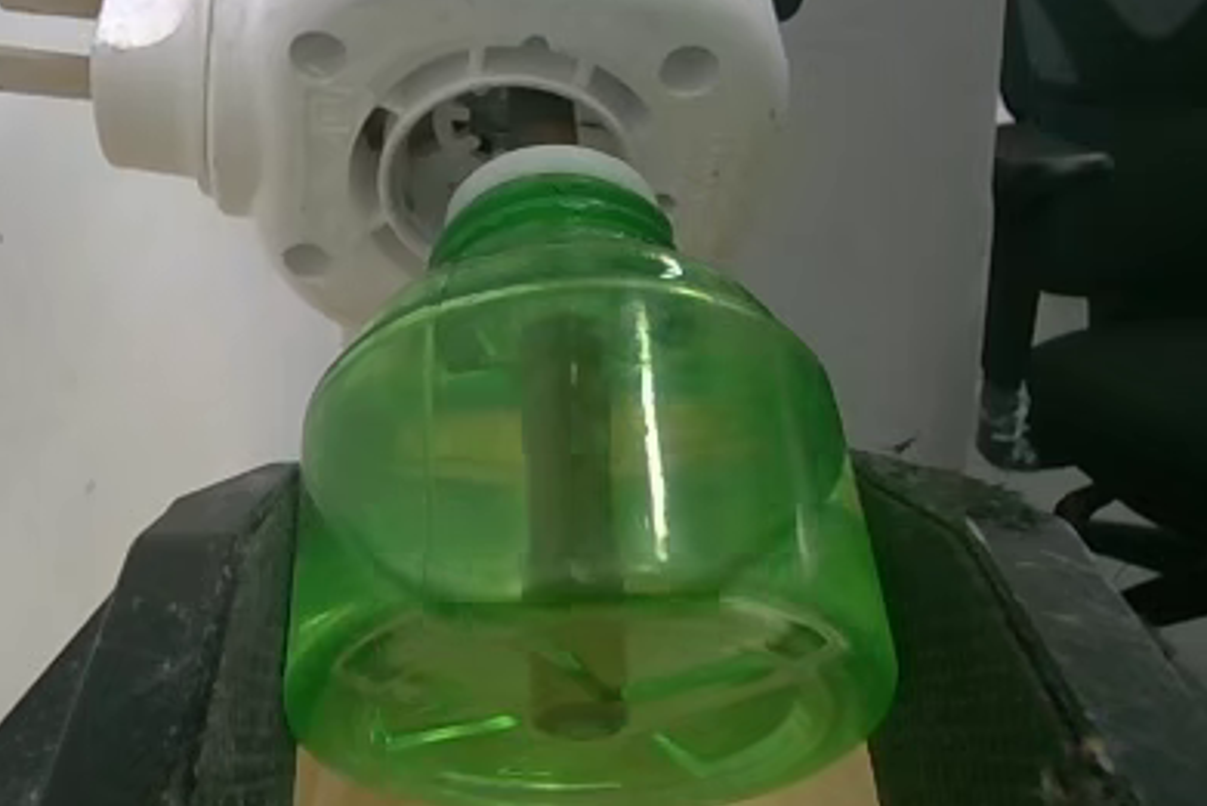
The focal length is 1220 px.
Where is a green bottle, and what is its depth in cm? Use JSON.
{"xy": [584, 575], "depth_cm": 7.4}
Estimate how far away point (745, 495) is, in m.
0.078
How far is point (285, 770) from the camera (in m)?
0.087
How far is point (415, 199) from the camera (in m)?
0.125
